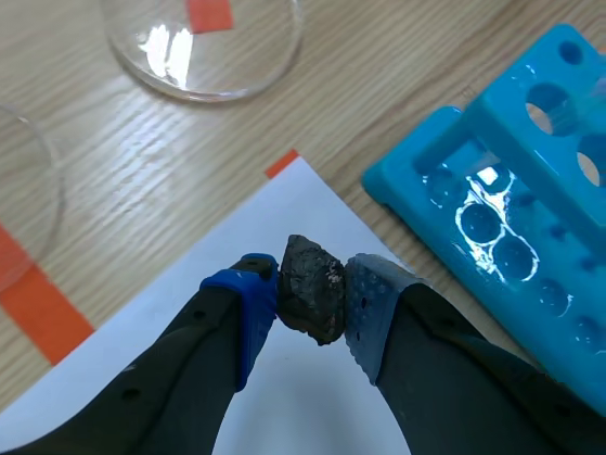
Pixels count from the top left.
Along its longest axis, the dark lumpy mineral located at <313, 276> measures 32 millimeters.
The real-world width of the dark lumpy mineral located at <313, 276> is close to 22 millimeters.
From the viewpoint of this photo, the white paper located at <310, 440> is 169 millimeters away.
